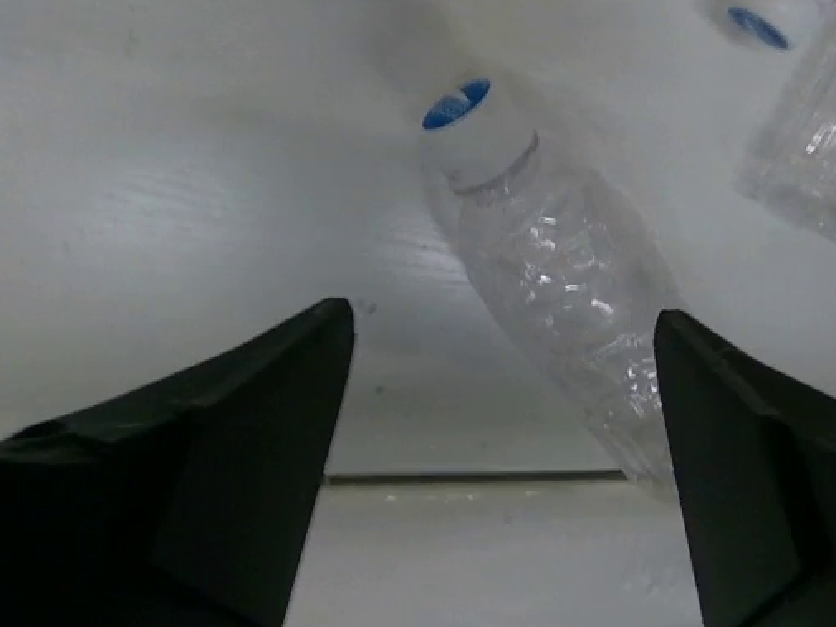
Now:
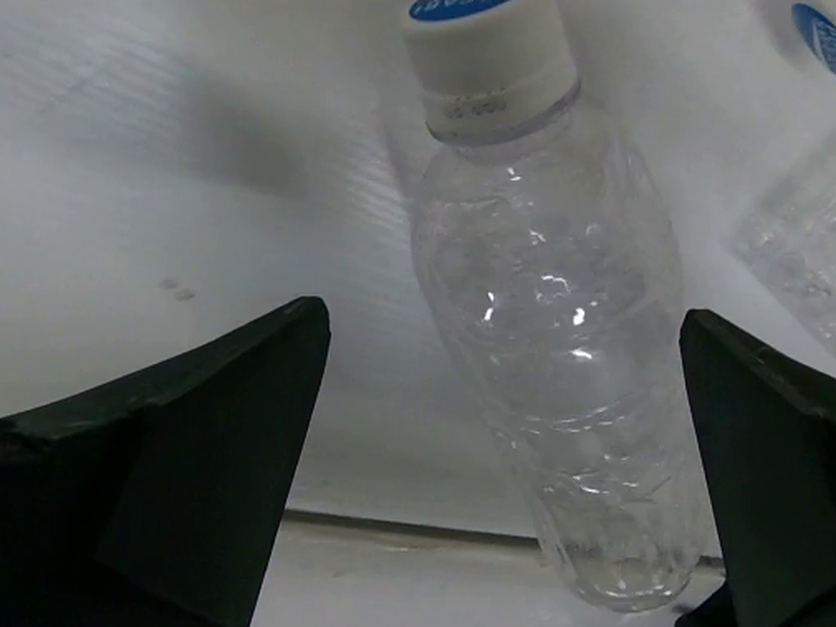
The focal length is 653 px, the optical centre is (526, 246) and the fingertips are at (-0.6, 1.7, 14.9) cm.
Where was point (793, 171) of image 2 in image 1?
[769, 122]
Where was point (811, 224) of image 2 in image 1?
[793, 156]
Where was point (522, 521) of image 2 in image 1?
[604, 457]
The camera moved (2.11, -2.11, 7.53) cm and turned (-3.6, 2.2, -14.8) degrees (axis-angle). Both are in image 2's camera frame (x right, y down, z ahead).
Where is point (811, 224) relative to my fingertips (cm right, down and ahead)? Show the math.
Match in image 1: (793, 156)
Lens distortion: small
Corrected for the turn = (793, 156) rotated by (3.6, -2.2, 14.8) degrees = (785, 184)
Shift in y = 184 - 224 = -40 px
Pixels from centre = 184 - 246 = -62 px
Depth = (focal length * move down - pixels from centre * move ahead) / shift = (653 * (-2.11) - (-62) * 7.53) / (-40) = (-1377.83 - (-466.86)) / (-40) = -910.97 / (-40) = 22.8 cm
Right of the camera = (x - centre x) * depth / focal length = (811 - 526) * 22.8 / 653 = 10.0 cm
Down from the camera = (y - centre y) * depth / focal length = (224 - 246) * 22.8 / 653 = -0.8 cm
Offset = (right, down, depth) - fingertips = (10.0, -0.8, 22.8) - (-0.6, 1.7, 14.9) = (10.6, -2.5, 7.9) cm
Between the fingers? no
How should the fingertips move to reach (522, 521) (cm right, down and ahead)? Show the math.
Match in image 1: (604, 457)
Lens distortion: small
Corrected for the turn = (604, 457) rotated by (3.6, -2.2, 14.8) degrees = (528, 422)
Shift in y = 422 - 521 = -99 px
Pixels from centre = 422 - 246 = 176 px
Depth = (focal length * move down - pixels from centre * move ahead) / shift = (653 * (-2.11) - 176 * 7.53) / (-99) = (-1377.83 - 1325.28) / (-99) = -2703.11 / (-99) = 27.3 cm
Right of the camera ≈ -0.2 cm
Down from the camera ≈ 11.7 cm
Offset = (right, down, depth) - fingertips = (-0.2, 11.7, 27.3) - (-0.6, 1.7, 14.9) = (0.4, 10.0, 12.4) cm
Between the fingers? no
